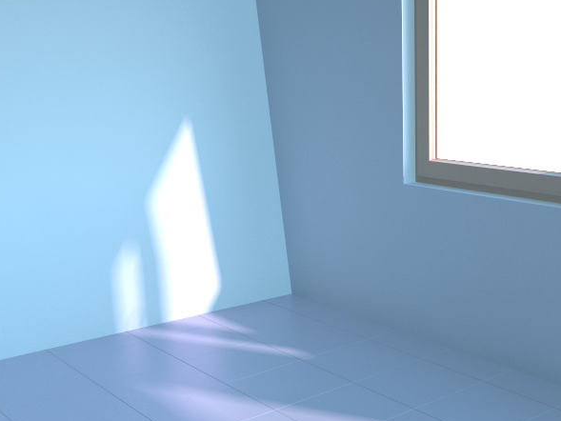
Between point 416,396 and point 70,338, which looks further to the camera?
point 70,338

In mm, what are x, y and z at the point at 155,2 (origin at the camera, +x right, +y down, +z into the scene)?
(-602, -1011, 4238)

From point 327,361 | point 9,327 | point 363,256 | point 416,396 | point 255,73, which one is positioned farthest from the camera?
point 255,73

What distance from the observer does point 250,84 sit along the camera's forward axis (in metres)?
4.55

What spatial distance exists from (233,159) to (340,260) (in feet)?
2.56

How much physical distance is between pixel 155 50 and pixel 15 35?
666mm

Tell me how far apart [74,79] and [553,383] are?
251 centimetres

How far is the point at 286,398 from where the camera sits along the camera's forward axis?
3.27 metres

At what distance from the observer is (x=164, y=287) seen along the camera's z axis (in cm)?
427

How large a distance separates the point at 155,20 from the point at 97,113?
1.85 feet

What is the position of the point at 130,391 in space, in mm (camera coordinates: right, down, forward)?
(-598, 729, 3428)

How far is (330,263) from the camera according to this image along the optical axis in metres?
4.36

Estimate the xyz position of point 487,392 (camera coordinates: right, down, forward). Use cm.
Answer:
(80, 71, 321)

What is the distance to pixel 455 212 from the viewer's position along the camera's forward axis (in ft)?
11.7

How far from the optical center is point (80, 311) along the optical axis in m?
4.05

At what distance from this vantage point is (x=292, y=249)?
4.62m

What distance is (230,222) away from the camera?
14.7 ft

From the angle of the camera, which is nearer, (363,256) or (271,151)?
(363,256)

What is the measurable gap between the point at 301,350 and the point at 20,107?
1.64 meters

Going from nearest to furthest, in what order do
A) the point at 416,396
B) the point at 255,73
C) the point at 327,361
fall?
the point at 416,396 < the point at 327,361 < the point at 255,73

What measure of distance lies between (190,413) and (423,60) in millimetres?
1789

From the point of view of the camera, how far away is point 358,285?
4.20 m

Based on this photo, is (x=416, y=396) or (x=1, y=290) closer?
(x=416, y=396)
